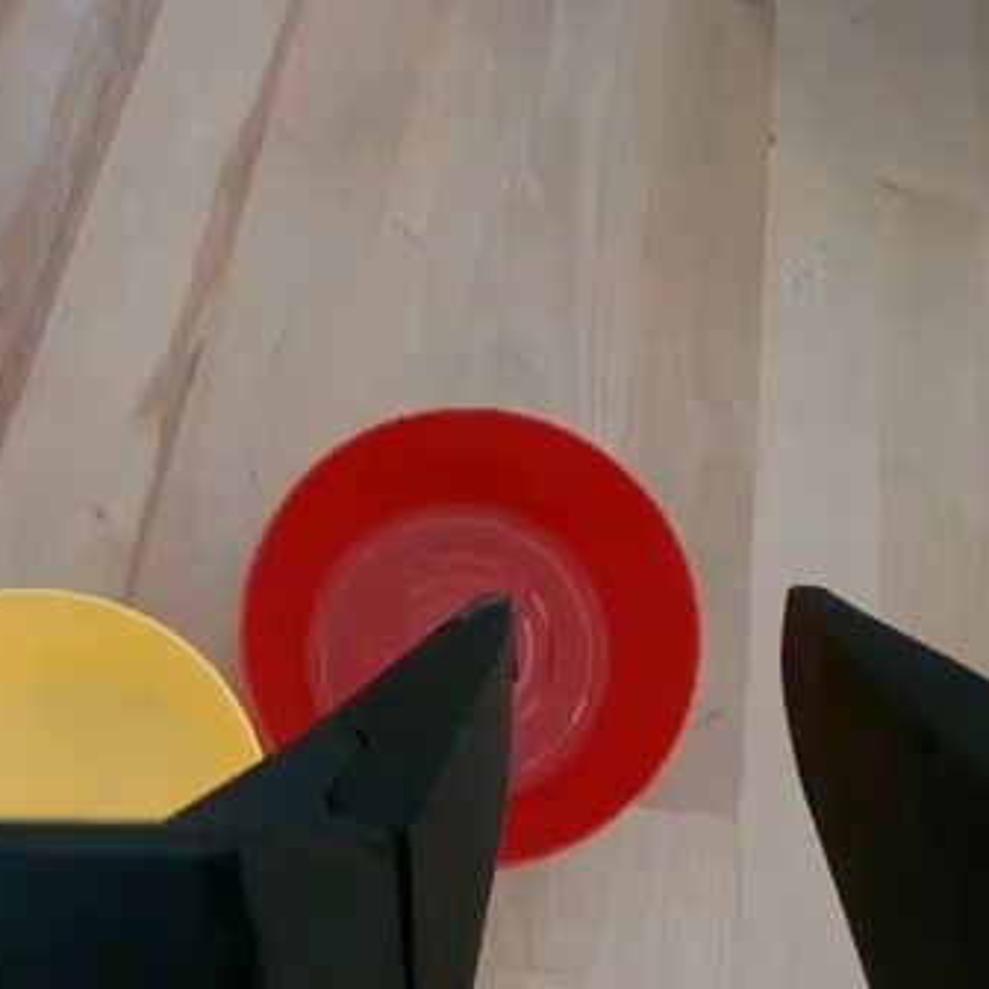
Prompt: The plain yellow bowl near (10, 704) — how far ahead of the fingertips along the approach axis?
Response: Roughly 113 mm.

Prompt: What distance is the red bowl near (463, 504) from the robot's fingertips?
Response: Roughly 184 mm.

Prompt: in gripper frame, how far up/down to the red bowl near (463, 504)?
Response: 57 mm down.

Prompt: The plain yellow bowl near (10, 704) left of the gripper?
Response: Yep.

